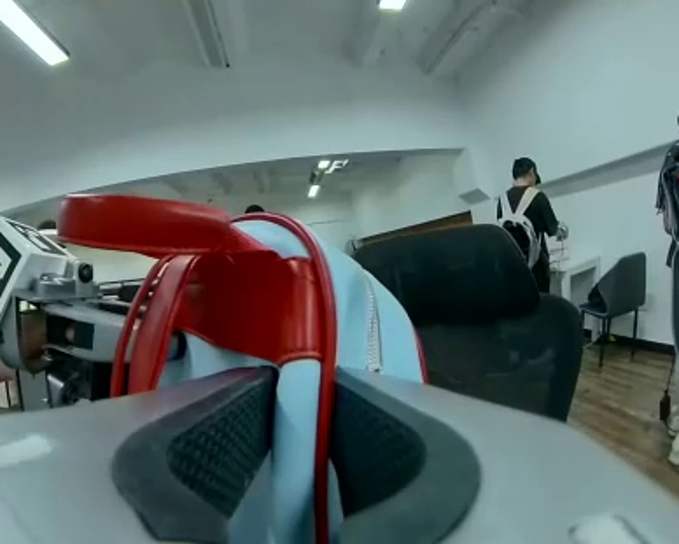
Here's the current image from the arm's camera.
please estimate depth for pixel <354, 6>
73.0 in from the camera.
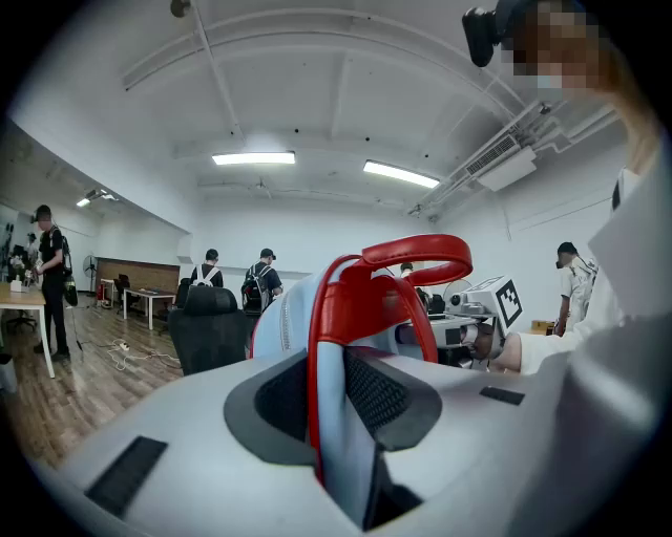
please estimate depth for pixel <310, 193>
125.7 in from the camera.
